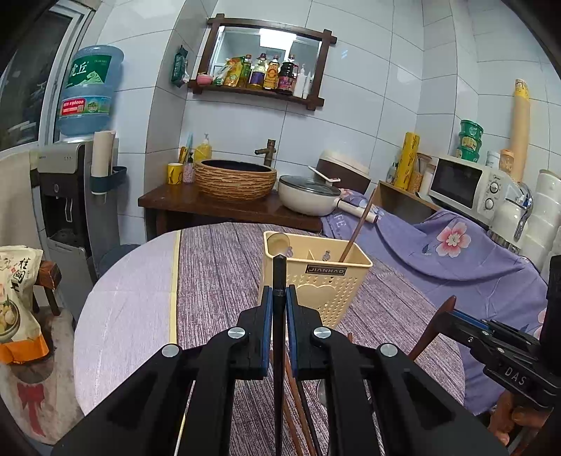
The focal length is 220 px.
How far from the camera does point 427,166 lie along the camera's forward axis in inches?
38.55

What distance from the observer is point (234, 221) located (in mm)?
845

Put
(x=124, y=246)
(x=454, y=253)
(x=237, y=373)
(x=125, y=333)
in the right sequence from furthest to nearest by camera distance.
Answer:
1. (x=124, y=246)
2. (x=454, y=253)
3. (x=125, y=333)
4. (x=237, y=373)

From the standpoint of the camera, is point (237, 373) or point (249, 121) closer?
point (237, 373)

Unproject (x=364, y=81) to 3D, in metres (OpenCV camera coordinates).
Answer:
(0.525, -0.963, 1.017)

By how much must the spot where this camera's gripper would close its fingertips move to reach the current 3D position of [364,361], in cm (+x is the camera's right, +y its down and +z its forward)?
(3.2, 1.3, -6.3)

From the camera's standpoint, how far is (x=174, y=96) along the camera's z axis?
82.8 centimetres

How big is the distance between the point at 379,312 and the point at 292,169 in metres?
1.008

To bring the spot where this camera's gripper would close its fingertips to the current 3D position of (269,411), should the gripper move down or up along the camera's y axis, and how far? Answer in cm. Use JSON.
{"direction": "down", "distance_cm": 17.9}

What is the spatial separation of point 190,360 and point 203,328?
0.265m

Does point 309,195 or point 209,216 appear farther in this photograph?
point 209,216

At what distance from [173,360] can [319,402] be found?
250 millimetres

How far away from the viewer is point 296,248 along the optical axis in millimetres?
315

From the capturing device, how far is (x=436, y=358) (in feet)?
0.932

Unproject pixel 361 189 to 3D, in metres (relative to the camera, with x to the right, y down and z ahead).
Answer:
(0.433, -0.250, 1.076)

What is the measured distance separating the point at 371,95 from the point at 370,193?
2.197 feet

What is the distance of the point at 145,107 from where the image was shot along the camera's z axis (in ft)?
2.146

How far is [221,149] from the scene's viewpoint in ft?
3.742

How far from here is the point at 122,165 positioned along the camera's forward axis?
0.741 metres

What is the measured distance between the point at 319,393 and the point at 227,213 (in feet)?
2.351

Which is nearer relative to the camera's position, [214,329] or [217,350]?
[217,350]

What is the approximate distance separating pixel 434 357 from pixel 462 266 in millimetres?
469

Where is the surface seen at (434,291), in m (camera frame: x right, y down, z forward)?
(0.562, 0.201, 0.616)

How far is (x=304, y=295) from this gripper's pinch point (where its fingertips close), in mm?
150

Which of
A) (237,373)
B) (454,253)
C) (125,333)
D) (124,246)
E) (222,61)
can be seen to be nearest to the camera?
(237,373)

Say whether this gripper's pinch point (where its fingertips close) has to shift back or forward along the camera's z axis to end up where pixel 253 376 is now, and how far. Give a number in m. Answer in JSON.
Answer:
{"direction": "back", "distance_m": 0.066}

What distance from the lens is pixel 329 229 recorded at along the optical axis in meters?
0.882
